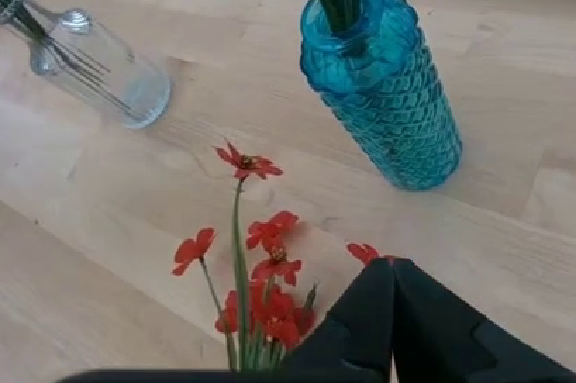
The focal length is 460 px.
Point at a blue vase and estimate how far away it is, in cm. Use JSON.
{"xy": [368, 68], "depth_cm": 17.9}
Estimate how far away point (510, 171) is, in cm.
26.7
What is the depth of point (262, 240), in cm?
30.5
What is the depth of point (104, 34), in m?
0.347
